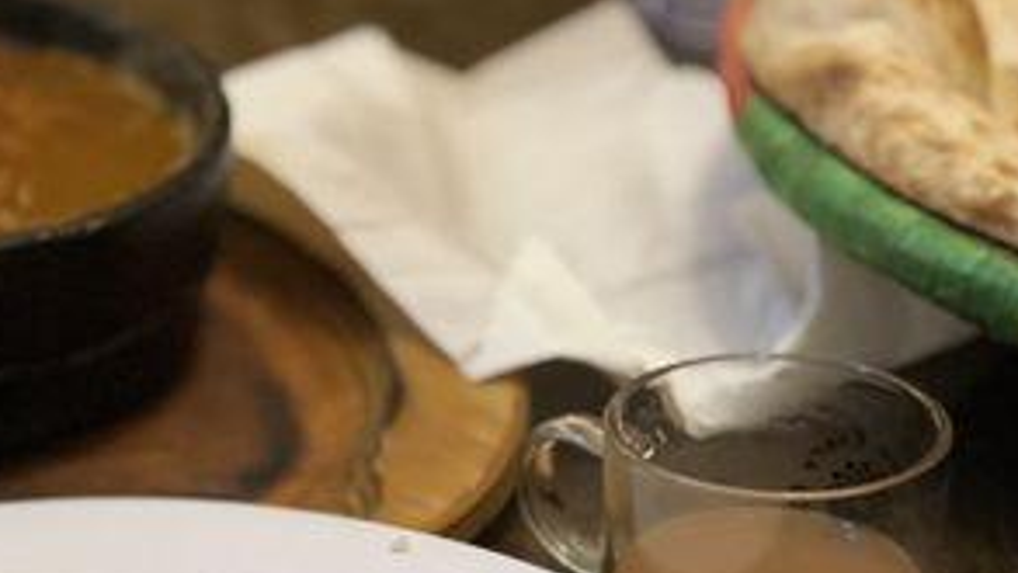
Operator: What's the distance to the glass tea cup from the camera position?
A: 157.2 centimeters
B: 81.6 centimeters
Robot: B
Operator: Looking at this photo, is the white paper napkin or the woven basket farther from where the picture was taken?
A: the woven basket
B: the white paper napkin
Robot: B
Operator: Which is nearer to us in this shot, point (x=1005, y=293) or point (x=460, y=92)?
A: point (x=1005, y=293)
B: point (x=460, y=92)
Robot: A
Operator: how far away is the round wooden tray from the camera in this shot
A: 55.1 centimeters
B: 92.9 centimeters
Robot: B
Operator: Point (x=620, y=571) or point (x=324, y=317), farther from camera?
A: point (x=324, y=317)
B: point (x=620, y=571)
Robot: A
Operator: How far is the white paper napkin near (x=564, y=206) away from point (x=620, y=571)?
A: 15.2 centimeters
B: 35.8 centimeters
C: 23.4 centimeters
D: 9.9 centimeters
Robot: C
